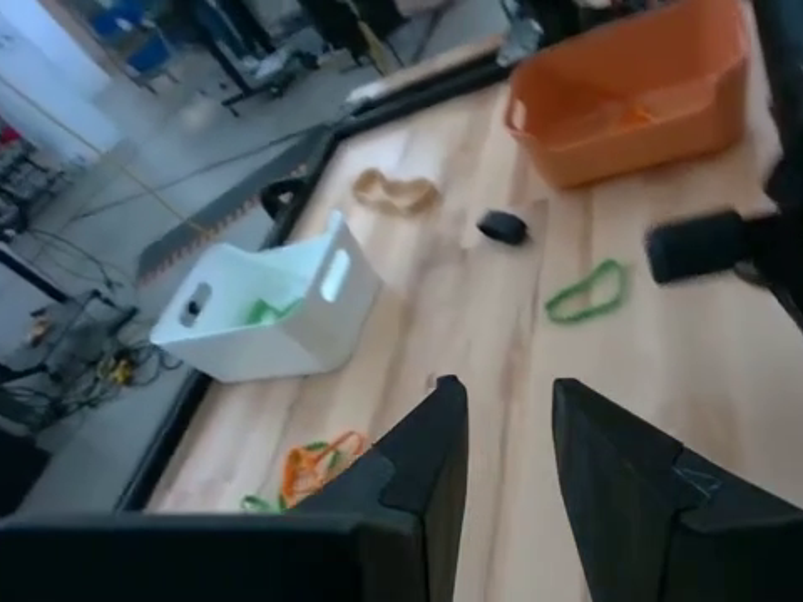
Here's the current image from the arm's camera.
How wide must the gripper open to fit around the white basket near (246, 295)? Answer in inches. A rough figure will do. About 9 inches, judging by the image.
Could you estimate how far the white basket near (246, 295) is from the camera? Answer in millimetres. Looks like 611 millimetres.
